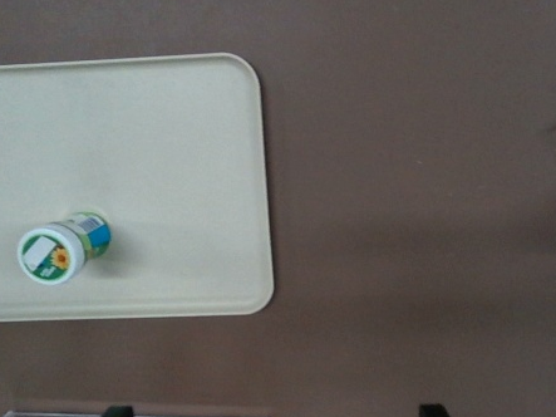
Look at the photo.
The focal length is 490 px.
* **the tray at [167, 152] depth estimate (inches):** 20.1
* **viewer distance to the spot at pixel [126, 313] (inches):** 21.6
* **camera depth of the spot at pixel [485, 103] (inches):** 18.6
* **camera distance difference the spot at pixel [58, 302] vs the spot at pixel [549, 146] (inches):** 3.2
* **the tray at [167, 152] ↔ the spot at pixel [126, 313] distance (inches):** 7.4
